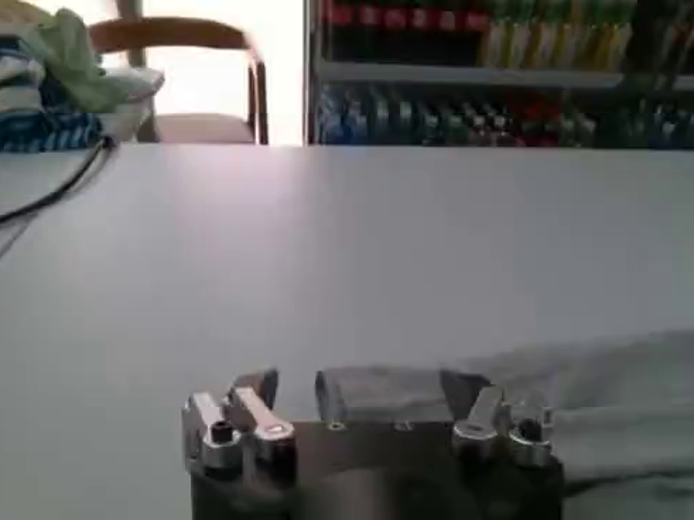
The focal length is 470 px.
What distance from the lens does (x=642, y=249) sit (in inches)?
18.96

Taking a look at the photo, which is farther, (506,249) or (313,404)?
(506,249)

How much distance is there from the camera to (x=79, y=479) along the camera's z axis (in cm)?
24.8

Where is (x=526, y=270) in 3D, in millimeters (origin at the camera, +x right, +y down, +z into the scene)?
(167, 10, 438)

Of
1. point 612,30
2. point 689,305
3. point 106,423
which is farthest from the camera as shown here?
point 612,30

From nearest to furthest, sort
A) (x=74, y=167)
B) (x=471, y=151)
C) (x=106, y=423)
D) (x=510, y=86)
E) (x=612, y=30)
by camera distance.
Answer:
(x=106, y=423) → (x=74, y=167) → (x=471, y=151) → (x=612, y=30) → (x=510, y=86)

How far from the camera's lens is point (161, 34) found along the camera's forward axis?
1538mm

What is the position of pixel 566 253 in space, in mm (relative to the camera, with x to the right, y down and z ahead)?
(216, -6, 465)

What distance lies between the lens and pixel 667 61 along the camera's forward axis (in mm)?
1268

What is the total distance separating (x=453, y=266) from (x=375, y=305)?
96 mm

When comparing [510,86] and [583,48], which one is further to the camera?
[510,86]

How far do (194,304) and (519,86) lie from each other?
148.5cm

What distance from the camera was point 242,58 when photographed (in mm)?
1785

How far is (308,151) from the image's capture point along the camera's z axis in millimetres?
629

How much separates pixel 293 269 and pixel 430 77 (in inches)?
42.10

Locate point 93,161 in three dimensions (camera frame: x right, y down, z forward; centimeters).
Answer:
(-30.9, -12.0, 56.0)

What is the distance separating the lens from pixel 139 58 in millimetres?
1743

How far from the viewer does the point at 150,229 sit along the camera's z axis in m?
0.454

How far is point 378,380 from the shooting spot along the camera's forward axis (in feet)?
1.022

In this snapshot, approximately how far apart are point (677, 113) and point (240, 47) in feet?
4.694

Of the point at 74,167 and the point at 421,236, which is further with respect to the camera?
the point at 74,167

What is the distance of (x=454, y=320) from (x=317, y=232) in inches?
6.57

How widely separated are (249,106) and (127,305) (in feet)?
4.256
